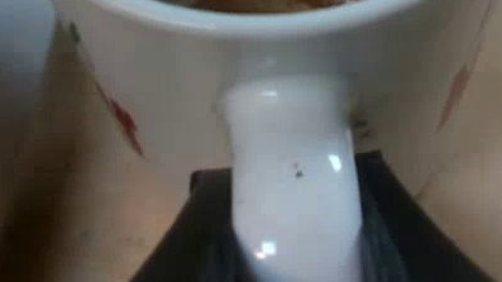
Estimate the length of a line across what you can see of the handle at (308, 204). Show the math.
Physical span ≈ 1.5 cm
Edges: (233, 211), (358, 201)
Span in pixels = sqrt((358 - 233)^2 + (211 - 201)^2) = 125 px
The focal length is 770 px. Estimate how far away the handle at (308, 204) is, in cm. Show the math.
Depth = focal length * physical span / span in pixels = 770 * 1.5 / 125 = 9.2 cm
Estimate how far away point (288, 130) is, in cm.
10.2
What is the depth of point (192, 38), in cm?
10.3
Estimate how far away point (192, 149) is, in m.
0.127
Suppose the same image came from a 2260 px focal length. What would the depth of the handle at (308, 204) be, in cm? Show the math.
Depth = focal length * physical span / span in pixels = 2260 * 1.5 / 125 = 27.1 cm
